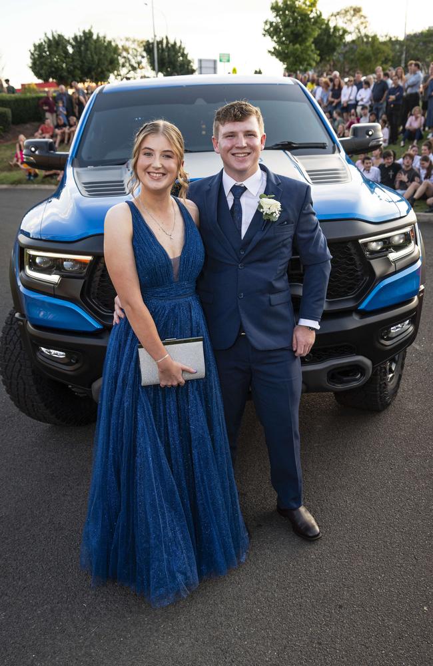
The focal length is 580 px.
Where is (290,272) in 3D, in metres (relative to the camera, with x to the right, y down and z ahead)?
(0.36, -0.29, 2.79)

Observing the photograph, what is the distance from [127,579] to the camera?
232cm

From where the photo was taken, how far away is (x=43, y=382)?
3.23 m

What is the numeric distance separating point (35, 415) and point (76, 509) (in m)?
0.74

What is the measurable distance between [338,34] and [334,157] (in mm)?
53676

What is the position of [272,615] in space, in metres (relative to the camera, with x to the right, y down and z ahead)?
(0.21, 1.03, 2.13)

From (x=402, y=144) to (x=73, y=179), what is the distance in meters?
12.3

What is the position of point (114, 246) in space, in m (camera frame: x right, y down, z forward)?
(-0.36, -0.31, 2.07)

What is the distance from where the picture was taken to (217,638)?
2051 millimetres

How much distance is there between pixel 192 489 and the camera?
7.72 ft

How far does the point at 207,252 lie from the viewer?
93.0 inches

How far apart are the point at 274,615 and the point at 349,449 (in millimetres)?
1268

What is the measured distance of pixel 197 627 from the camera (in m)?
2.10

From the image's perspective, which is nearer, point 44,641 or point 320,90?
point 44,641

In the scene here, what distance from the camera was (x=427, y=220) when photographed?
9336mm

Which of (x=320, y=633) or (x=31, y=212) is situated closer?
(x=320, y=633)

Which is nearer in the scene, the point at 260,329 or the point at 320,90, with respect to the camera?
the point at 260,329

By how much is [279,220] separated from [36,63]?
49.9 m

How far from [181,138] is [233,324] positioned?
75 cm

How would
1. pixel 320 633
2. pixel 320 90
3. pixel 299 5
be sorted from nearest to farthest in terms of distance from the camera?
pixel 320 633 < pixel 320 90 < pixel 299 5

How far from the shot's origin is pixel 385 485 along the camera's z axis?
2891 millimetres

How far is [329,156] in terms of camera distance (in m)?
3.63

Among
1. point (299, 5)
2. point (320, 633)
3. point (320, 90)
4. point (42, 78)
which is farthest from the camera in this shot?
point (42, 78)
